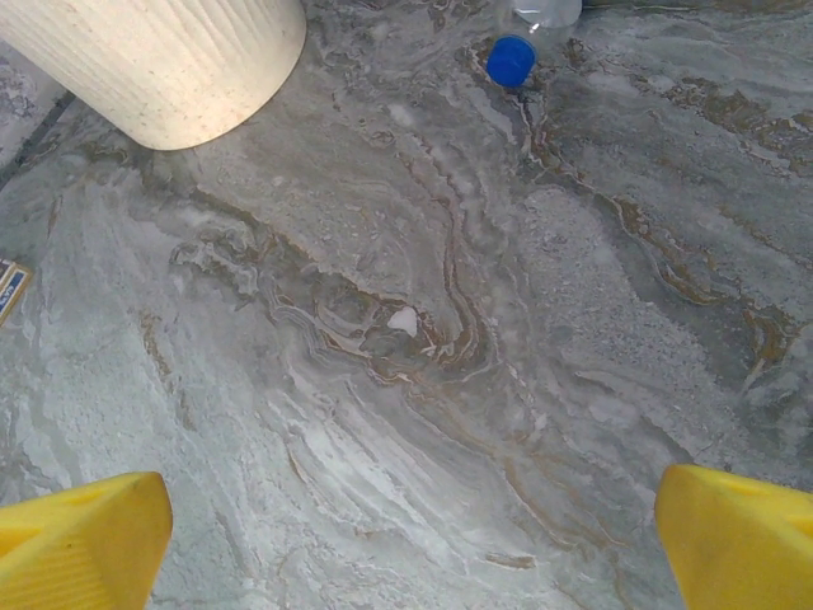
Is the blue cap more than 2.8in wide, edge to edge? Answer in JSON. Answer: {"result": false}
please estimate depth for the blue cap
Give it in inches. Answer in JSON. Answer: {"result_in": 13.2}
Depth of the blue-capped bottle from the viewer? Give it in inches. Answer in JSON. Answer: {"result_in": 13.9}
